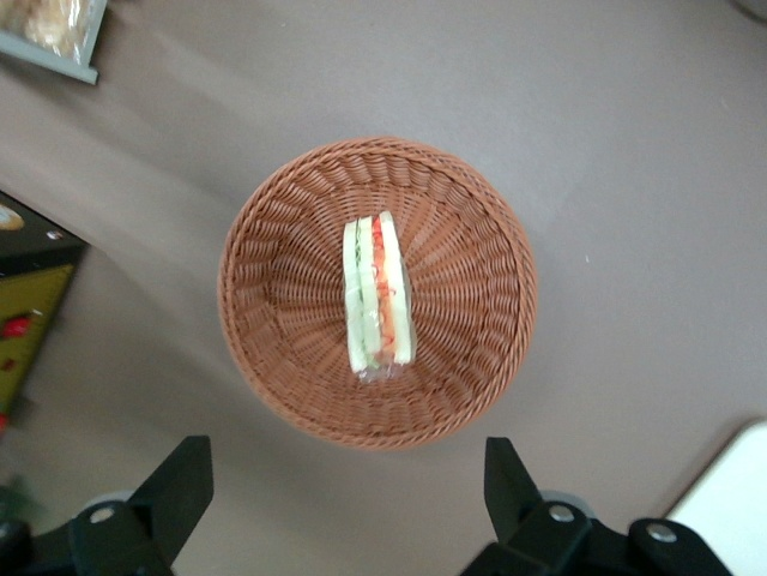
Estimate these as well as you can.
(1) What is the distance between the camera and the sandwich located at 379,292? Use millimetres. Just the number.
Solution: 379
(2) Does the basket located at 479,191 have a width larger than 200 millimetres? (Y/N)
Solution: Y
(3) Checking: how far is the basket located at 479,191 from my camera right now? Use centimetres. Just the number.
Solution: 39.7
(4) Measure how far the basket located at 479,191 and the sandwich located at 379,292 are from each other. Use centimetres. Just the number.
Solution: 12.3
